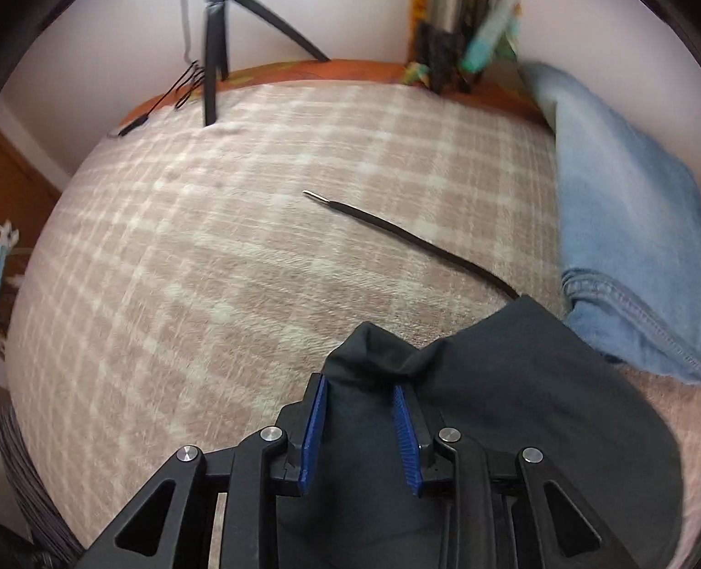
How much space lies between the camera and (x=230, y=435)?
4.92 inches

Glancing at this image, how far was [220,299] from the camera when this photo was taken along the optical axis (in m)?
0.16

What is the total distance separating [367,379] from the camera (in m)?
0.12

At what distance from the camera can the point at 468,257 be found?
15.1 centimetres

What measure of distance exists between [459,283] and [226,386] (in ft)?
0.46

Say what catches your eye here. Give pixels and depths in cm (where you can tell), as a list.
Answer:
- black cord [414,238]
- pants [514,402]: 10.1 cm
- blanket [217,264]: 16.7 cm
- tripod [213,60]

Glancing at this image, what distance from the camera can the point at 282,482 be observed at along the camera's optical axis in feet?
0.20

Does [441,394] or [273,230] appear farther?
[273,230]

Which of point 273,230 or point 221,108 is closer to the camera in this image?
point 273,230

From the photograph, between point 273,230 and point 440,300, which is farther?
point 273,230

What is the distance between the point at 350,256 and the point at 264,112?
0.19 meters

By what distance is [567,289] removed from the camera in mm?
109

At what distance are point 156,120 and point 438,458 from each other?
0.49 metres

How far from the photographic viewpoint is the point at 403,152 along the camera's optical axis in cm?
18.7

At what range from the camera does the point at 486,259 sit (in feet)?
0.49

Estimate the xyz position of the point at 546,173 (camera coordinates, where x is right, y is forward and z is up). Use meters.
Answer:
(0.154, 0.172, 0.092)

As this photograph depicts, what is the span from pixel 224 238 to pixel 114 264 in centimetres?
12.6

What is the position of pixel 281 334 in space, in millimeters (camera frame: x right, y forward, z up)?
(-36, 144, -26)
